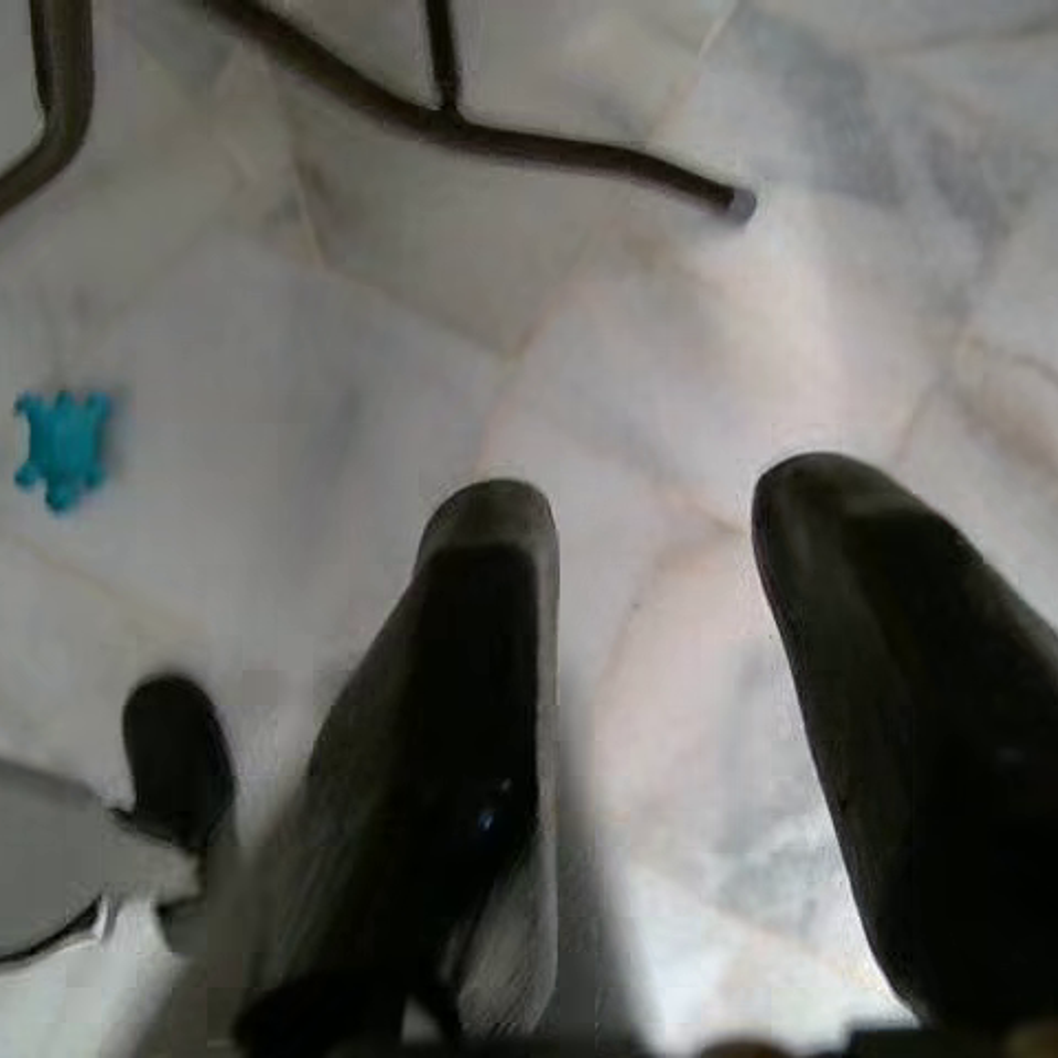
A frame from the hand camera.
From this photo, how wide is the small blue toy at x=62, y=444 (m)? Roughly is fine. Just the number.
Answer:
0.06
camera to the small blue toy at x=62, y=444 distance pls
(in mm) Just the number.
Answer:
651
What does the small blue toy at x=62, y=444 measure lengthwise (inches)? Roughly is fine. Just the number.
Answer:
4
